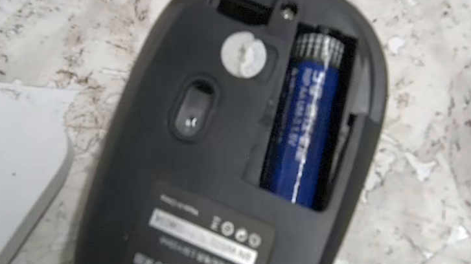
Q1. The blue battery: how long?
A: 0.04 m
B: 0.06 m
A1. A

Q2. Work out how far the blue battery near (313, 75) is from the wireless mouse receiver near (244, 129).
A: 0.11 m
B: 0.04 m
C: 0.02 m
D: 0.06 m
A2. C

